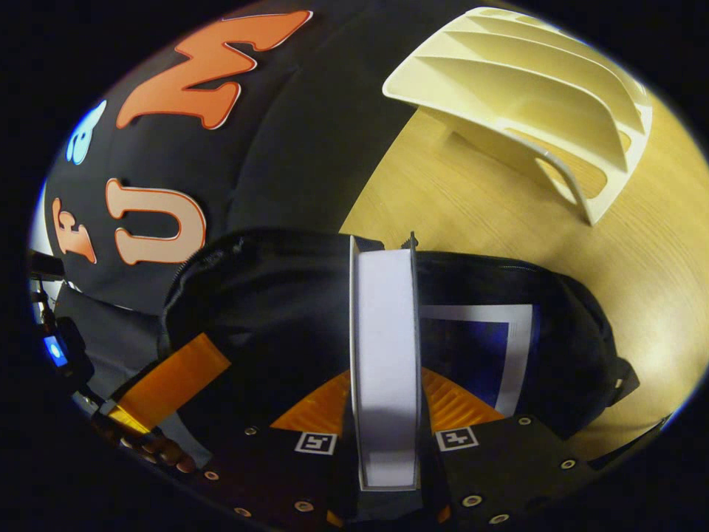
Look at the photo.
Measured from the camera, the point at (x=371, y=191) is 55.8 centimetres away.
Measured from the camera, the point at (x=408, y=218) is 42.1 centimetres away.
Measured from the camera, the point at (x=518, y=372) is 16.5 centimetres away.
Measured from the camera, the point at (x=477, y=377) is 20.0 centimetres away.
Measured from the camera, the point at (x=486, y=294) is 22.1 centimetres away.
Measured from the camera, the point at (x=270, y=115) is 34.1 centimetres away.
